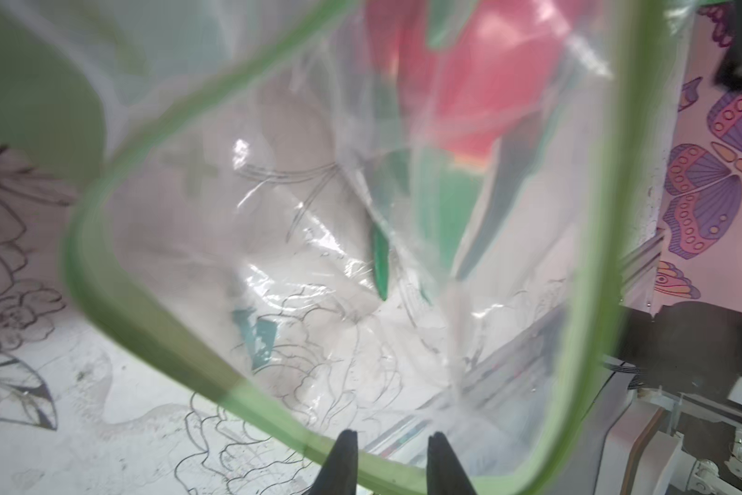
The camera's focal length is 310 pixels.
Q: Work out how far left or right the green zip strip near [121, 308] is from the claw.
A: left 11.4 cm
Q: Vertically, in the gripper's view, how far is the green zip strip near [121, 308] from the jaws' center line?
A: up 1.7 cm
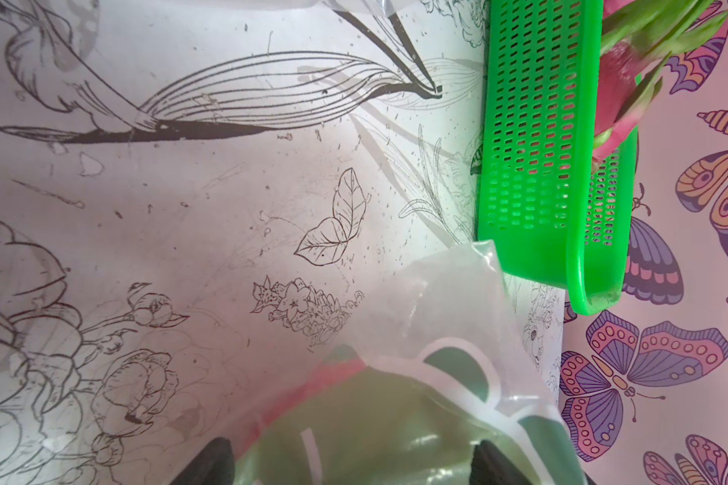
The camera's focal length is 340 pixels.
Q: Work out how far left or right the green basket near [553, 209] is from the claw.
A: right 15.7 cm
Q: Vertically, in the gripper's view, how far is the green basket from the jaws' center line?
A: up 0.6 cm
